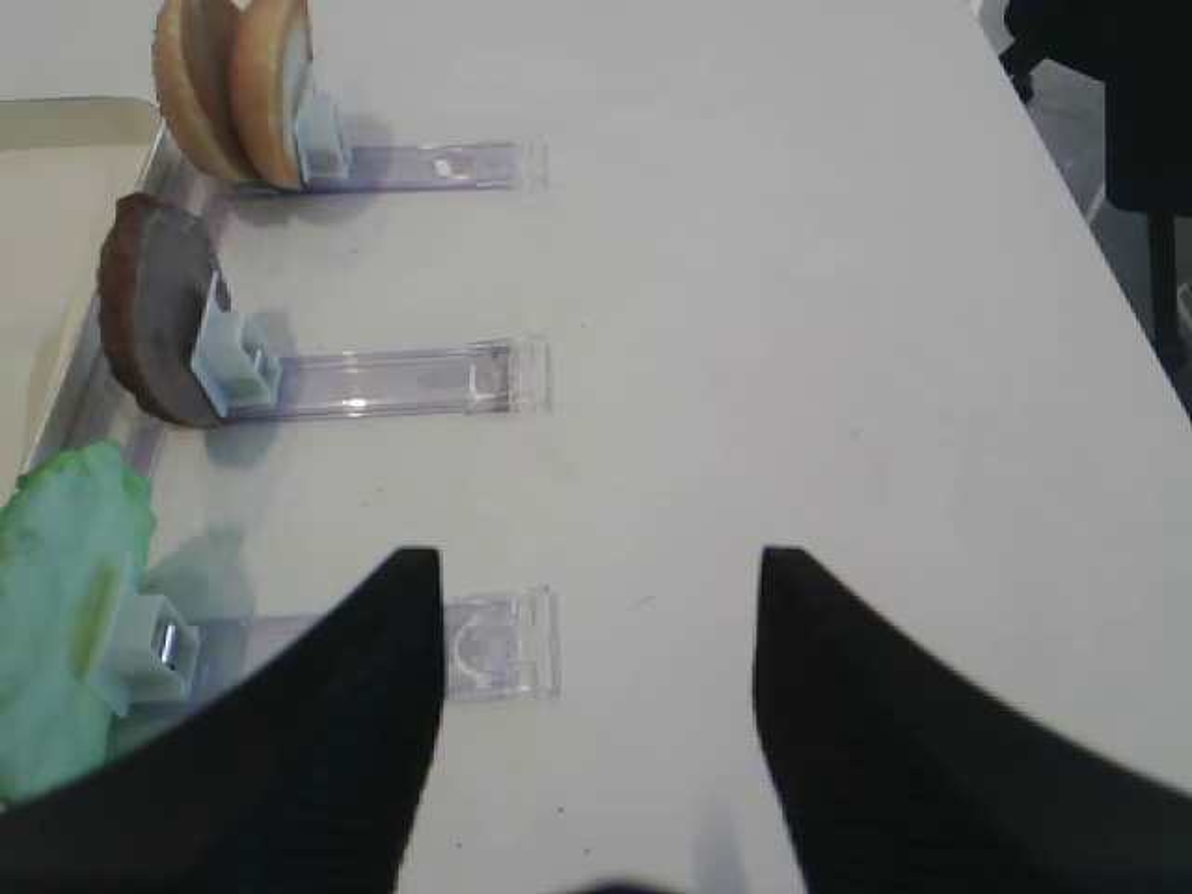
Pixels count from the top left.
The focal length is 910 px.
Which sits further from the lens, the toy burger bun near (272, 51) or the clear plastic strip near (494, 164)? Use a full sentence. Between the clear plastic strip near (494, 164) and the toy burger bun near (272, 51), the more distant from the lens is the clear plastic strip.
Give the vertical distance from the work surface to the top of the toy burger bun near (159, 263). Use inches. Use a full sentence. The top of the toy burger bun near (159, 263) is 3.8 inches above the work surface.
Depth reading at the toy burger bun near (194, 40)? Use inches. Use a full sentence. The toy burger bun near (194, 40) has a depth from the camera of 16.0 inches.
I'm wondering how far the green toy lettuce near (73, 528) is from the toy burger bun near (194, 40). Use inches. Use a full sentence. Measured point to point, the toy burger bun near (194, 40) and the green toy lettuce near (73, 528) are 9.5 inches apart.
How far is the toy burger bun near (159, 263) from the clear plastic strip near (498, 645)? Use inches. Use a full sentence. The distance of the toy burger bun near (159, 263) from the clear plastic strip near (498, 645) is about 7.4 inches.
